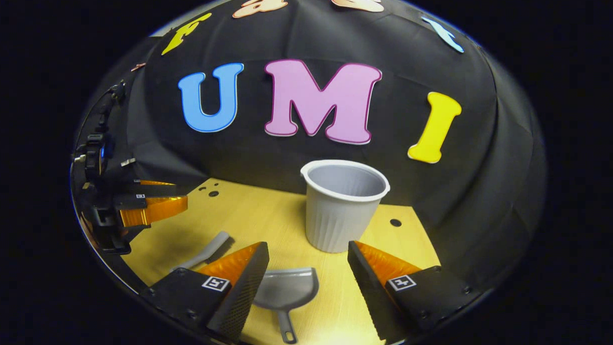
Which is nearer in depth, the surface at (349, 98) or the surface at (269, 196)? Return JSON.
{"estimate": "surface at (349, 98)"}
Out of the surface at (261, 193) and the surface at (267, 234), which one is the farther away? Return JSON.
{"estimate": "surface at (261, 193)"}
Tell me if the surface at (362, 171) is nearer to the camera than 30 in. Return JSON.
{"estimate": true}
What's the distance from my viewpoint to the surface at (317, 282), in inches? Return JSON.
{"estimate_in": 12.0}
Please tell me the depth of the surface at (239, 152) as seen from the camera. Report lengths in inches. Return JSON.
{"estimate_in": 24.6}
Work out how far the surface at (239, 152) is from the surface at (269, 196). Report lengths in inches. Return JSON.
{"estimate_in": 10.2}
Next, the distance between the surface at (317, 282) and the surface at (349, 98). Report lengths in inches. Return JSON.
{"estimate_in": 22.6}
